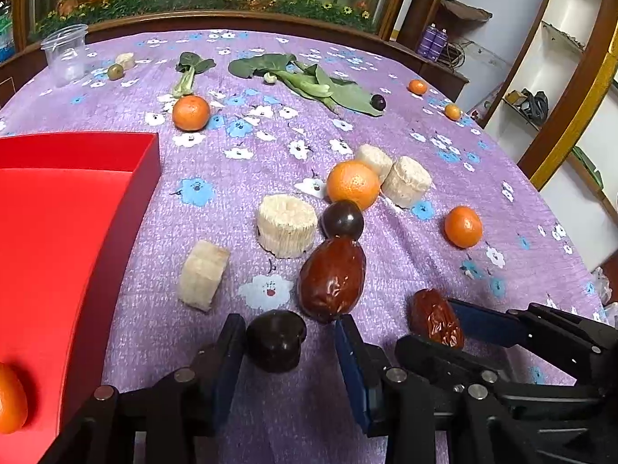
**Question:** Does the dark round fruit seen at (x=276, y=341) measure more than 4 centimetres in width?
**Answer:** No.

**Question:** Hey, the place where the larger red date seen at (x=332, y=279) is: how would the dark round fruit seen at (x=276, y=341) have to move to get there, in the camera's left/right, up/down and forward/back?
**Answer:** Right 2.5 centimetres, up 2.3 centimetres and forward 1.8 centimetres.

